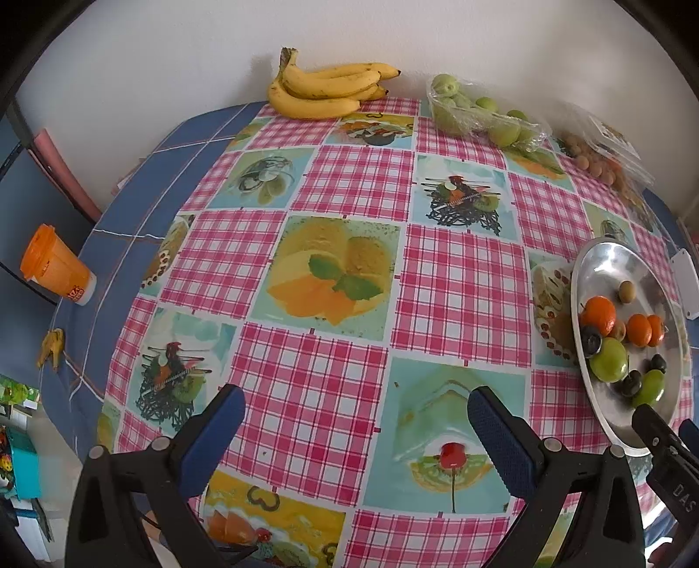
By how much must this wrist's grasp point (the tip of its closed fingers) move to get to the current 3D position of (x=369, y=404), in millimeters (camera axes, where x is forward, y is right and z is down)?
(58, 11, 36)

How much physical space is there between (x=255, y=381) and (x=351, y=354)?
81 mm

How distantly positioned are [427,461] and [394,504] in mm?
41

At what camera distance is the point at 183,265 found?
0.258 meters

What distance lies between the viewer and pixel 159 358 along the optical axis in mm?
212

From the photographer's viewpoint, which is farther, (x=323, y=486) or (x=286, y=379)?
(x=286, y=379)

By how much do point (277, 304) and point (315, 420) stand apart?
4.08 inches

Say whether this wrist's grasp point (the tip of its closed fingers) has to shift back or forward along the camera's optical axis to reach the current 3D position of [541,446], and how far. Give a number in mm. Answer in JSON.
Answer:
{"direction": "back", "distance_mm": 69}

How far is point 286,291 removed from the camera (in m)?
0.232

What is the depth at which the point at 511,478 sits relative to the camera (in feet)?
0.209

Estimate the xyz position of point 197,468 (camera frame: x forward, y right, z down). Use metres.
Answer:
(0.062, -0.049, 0.050)

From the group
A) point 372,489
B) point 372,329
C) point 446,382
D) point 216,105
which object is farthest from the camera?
point 216,105

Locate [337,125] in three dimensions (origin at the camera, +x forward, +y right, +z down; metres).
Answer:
(0.345, -0.026, -0.281)

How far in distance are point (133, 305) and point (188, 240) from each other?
107 millimetres

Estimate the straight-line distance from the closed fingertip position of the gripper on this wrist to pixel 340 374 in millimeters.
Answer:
71

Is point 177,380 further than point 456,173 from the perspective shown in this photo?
No

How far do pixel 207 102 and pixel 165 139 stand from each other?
135mm

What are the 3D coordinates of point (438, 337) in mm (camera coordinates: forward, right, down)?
(205, 67, 24)

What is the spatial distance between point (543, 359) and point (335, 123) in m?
0.416

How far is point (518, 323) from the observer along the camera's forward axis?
205 mm

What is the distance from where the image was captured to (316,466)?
17.0 centimetres

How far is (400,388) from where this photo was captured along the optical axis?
0.192 metres

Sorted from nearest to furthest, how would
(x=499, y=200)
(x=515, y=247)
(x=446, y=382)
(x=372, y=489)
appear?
(x=372, y=489)
(x=446, y=382)
(x=515, y=247)
(x=499, y=200)

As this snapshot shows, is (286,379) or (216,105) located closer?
(286,379)

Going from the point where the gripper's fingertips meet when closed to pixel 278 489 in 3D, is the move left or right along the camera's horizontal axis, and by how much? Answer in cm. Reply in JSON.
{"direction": "left", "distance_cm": 5.7}

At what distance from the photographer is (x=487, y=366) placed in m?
0.193

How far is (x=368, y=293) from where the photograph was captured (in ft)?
0.740
